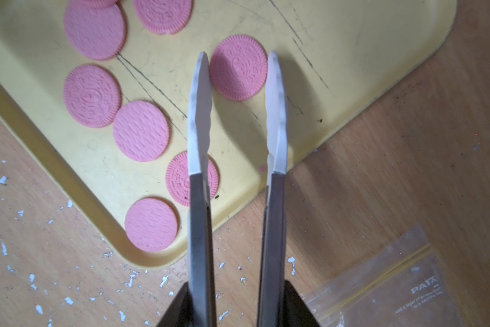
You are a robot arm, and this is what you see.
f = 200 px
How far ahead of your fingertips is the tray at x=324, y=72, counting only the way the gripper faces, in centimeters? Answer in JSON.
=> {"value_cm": 10.9}
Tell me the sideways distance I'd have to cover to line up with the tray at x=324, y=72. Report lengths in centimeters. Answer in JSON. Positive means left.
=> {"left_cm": -6.9}
